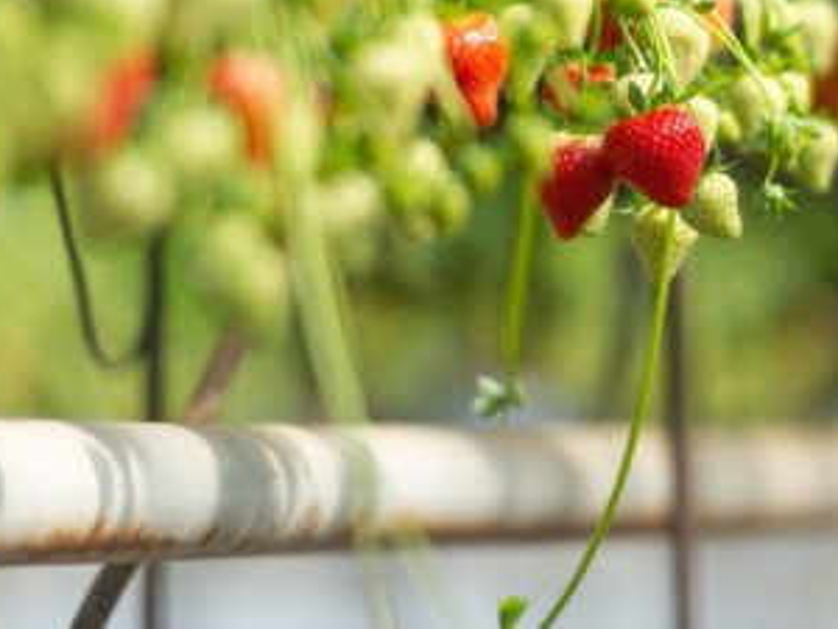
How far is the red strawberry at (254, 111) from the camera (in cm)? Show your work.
Endpoints: (218, 56), (274, 157)
Actual size ~ 3.1 cm
Size in pixels = sqrt((274 - 218)**2 + (157 - 56)**2) = 115 px
Focal length ~ 4570 px
Distance from the camera = focal length * actual size / size in pixels = 4570 * 3.1 / 115 = 123.2 cm
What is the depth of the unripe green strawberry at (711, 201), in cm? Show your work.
Endpoints: (714, 170), (714, 238)
Actual size ~ 2.1 cm
Size in pixels = 238 - 170 = 68 px
Distance from the camera = focal length * actual size / size in pixels = 4570 * 2.1 / 68 = 141.1 cm
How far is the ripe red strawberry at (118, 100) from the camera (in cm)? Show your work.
Endpoints: (147, 48), (94, 150)
Actual size ~ 3.1 cm
Size in pixels = sqrt((147 - 94)**2 + (150 - 48)**2) = 115 px
Distance from the camera = focal length * actual size / size in pixels = 4570 * 3.1 / 115 = 123.2 cm
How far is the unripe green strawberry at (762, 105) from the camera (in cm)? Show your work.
Endpoints: (740, 76), (769, 124)
Actual size ~ 1.8 cm
Size in pixels = sqrt((769 - 740)**2 + (124 - 76)**2) = 56 px
Distance from the camera = focal length * actual size / size in pixels = 4570 * 1.8 / 56 = 146.9 cm
